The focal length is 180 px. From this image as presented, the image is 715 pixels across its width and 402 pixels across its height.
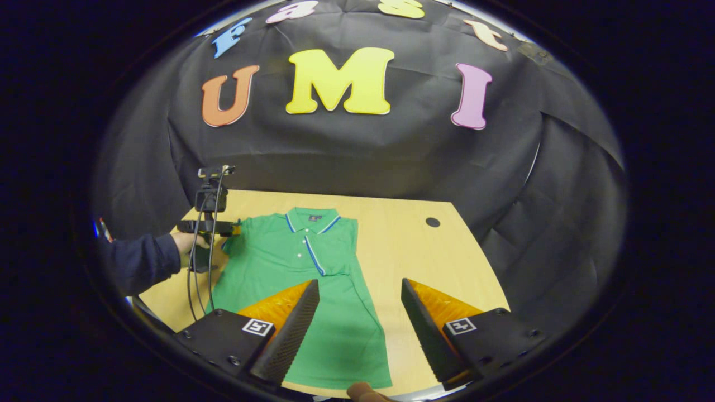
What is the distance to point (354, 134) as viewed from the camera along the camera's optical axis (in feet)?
1.840

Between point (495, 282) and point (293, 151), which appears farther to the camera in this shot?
point (293, 151)

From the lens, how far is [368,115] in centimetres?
52.3

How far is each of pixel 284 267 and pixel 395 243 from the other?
12.43 inches

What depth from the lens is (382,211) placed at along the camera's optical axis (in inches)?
25.09

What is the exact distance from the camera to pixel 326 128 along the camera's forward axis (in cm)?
54.8

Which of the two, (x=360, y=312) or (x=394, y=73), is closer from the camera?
(x=360, y=312)

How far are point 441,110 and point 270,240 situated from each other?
0.723 metres

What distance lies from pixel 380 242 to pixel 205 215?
45.1 centimetres

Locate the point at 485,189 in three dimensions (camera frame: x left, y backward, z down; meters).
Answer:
(-0.570, -0.658, -0.083)

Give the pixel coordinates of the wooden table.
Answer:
(413, 252)

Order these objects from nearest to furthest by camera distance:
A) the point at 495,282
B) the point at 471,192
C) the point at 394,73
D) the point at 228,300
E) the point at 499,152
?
the point at 228,300, the point at 495,282, the point at 394,73, the point at 499,152, the point at 471,192

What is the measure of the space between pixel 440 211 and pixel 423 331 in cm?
65.3

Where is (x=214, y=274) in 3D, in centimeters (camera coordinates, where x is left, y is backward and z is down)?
(38.2, -32.5, 20.7)

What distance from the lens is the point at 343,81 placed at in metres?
0.452

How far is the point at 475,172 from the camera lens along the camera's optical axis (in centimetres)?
61.9

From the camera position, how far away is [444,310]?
8.5 cm

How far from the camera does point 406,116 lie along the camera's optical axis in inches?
20.25
